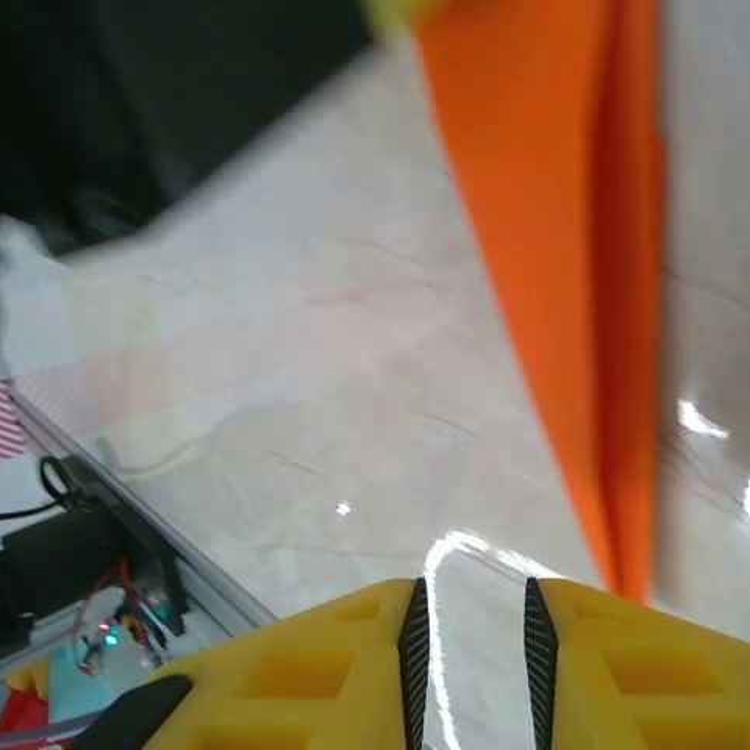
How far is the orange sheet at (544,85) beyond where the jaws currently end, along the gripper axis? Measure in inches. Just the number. 1.9
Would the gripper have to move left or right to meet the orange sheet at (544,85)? right
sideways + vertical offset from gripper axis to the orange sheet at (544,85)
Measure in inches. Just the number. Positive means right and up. 0.5, 2.8
